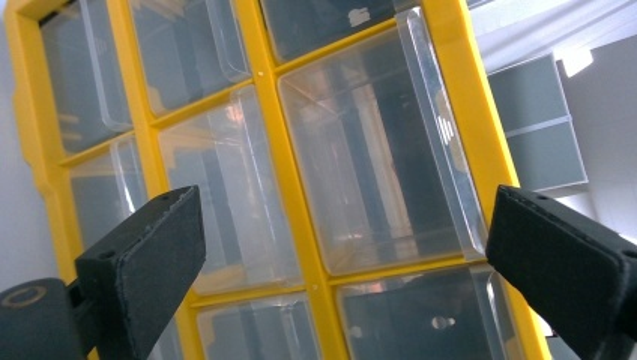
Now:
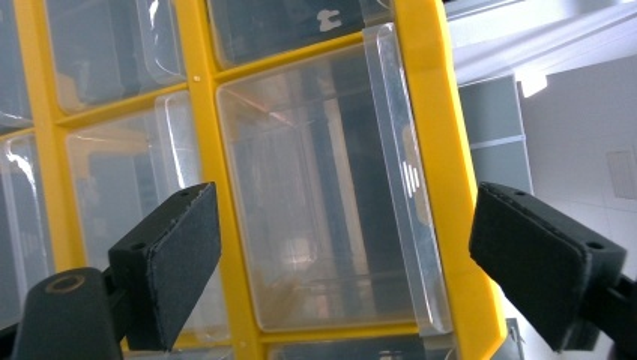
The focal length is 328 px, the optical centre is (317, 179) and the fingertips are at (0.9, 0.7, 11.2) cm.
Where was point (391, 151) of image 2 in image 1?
[427, 109]
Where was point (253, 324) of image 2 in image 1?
[322, 270]
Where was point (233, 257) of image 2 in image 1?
[302, 218]
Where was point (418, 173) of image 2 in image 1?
[451, 125]
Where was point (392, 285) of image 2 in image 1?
[435, 238]
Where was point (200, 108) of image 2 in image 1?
[266, 98]
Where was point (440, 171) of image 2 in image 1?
[472, 122]
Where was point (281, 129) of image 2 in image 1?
[327, 116]
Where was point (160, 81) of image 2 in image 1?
[231, 79]
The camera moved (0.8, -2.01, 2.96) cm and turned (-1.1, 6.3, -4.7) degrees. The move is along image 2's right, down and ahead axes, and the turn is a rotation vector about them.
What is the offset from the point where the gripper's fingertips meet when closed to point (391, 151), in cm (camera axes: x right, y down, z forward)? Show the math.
Match in image 1: (427, 109)
Lens distortion: small
Without the rotation = (427, 109) rotated by (1.1, -6.3, 4.7) degrees = (394, 112)
Disparity in y = 112 - 151 = -39 px
Pixels from centre = 112 - 179 = -67 px
Depth = (focal length * move down - pixels from centre * move ahead) / disparity = (328 * (-2.01) - (-67) * 2.96) / (-39) = (-659.28 - (-198.32)) / (-39) = -460.96 / (-39) = 11.8 cm
Right of the camera = (x - centre x) * depth / focal length = (391 - 317) * 11.8 / 328 = 2.7 cm
Down from the camera = (y - centre y) * depth / focal length = (151 - 179) * 11.8 / 328 = -1.0 cm
Offset = (right, down, depth) - fingertips = (2.7, -1.0, 11.8) - (0.9, 0.7, 11.2) = (1.8, -1.7, 0.6) cm
Would the fingertips close on that exact spot? maybe
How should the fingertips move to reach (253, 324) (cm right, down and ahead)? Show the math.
Match in image 1: (322, 270)
Lens distortion: small
Without the rotation = (322, 270) rotated by (1.1, -6.3, 4.7) degrees = (279, 262)
Disparity in y = 262 - 324 = -62 px
Pixels from centre = 262 - 179 = 83 px
Depth = (focal length * move down - pixels from centre * move ahead) / disparity = (328 * (-2.01) - 83 * 2.96) / (-62) = (-659.28 - 245.68) / (-62) = -904.96 / (-62) = 14.6 cm
Right of the camera = (x - centre x) * depth / focal length = (253 - 317) * 14.6 / 328 = -2.8 cm
Down from the camera = (y - centre y) * depth / focal length = (324 - 179) * 14.6 / 328 = 6.5 cm
Offset = (right, down, depth) - fingertips = (-2.8, 6.5, 14.6) - (0.9, 0.7, 11.2) = (-3.7, 5.8, 3.4) cm
Would the fingertips close on that exact spot? no
